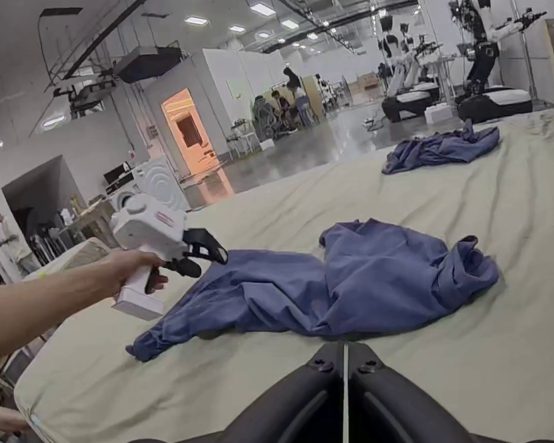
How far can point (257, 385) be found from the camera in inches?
12.75

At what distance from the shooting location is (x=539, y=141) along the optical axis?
1.747ft

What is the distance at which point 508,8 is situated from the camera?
190.2cm

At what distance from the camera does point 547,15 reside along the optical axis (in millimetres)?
1285

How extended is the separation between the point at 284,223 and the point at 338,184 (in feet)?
0.736

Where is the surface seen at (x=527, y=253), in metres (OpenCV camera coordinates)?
(0.334, 0.043, 0.284)

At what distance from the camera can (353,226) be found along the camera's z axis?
524 millimetres

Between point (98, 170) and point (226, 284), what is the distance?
766.6 centimetres

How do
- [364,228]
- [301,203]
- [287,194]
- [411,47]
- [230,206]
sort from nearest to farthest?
1. [364,228]
2. [301,203]
3. [287,194]
4. [230,206]
5. [411,47]

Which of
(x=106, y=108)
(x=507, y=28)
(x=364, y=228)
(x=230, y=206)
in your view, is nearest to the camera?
(x=364, y=228)

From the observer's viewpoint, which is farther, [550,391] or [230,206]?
[230,206]

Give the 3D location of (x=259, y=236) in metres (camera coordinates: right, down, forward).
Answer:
(-0.047, 0.038, 0.753)

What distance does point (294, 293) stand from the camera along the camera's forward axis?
40.7 centimetres

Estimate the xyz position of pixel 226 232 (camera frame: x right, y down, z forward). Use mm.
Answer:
(-156, 34, 891)

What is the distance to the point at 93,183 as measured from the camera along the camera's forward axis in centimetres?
642.2

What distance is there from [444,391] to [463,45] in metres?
3.971

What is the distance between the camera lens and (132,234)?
46.8cm

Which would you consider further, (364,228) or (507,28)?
(507,28)

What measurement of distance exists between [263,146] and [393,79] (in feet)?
11.379

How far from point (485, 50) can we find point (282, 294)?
268.8cm

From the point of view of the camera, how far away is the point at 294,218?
76.1 cm

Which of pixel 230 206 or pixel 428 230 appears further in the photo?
pixel 230 206

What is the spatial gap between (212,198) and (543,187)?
4042 millimetres
